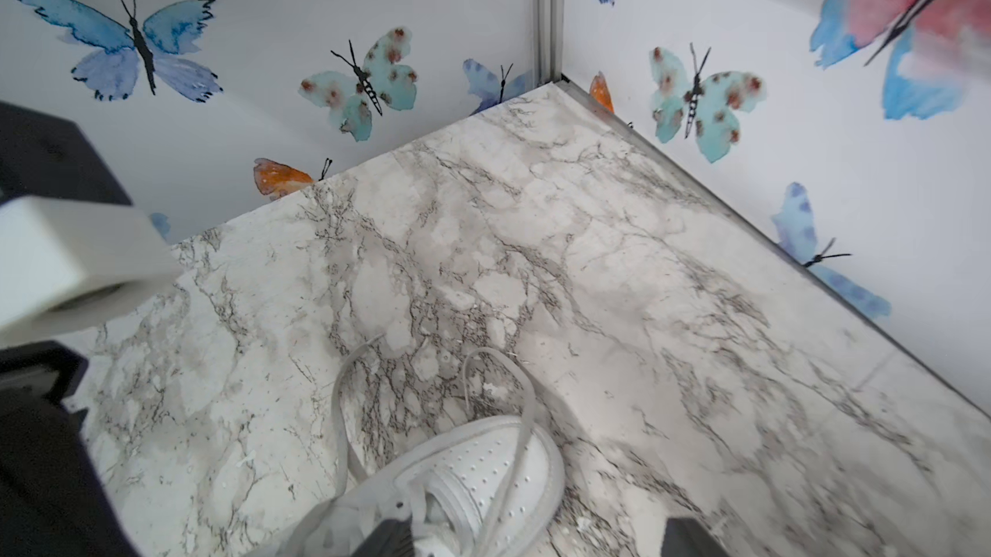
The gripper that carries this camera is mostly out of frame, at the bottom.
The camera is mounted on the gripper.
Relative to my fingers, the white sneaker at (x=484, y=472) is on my left.
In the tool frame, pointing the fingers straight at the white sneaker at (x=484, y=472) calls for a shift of 1.1 in left and 3.7 in down.
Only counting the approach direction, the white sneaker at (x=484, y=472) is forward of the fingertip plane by 4.4 in.
